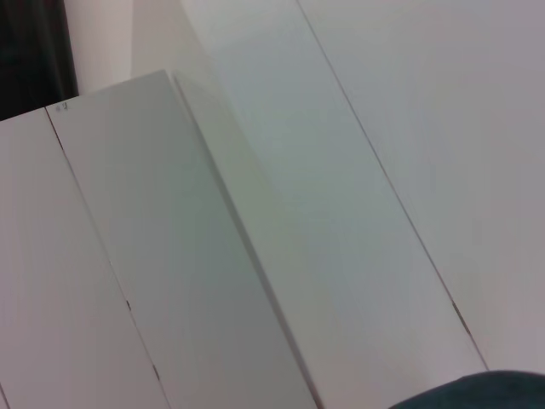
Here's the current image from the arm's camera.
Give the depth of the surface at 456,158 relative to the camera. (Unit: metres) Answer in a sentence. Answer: The distance between the lens and the surface at 456,158 is 0.60 meters.
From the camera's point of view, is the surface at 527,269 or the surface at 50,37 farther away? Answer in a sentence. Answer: Comparing the surface at 50,37 with the surface at 527,269, the object at greater depth is the surface at 50,37.
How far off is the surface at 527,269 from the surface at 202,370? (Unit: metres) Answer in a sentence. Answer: Measured point to point, the surface at 202,370 and the surface at 527,269 are 1.10 meters apart.
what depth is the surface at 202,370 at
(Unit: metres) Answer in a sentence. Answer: The distance between the lens and the surface at 202,370 is 1.47 meters.
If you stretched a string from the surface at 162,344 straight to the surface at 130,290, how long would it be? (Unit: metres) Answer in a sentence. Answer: The distance separating the surface at 162,344 and the surface at 130,290 is roughly 0.18 meters.
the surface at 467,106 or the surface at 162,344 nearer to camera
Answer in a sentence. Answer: Of the surface at 467,106 and the surface at 162,344, the lower depth value goes to the surface at 467,106.
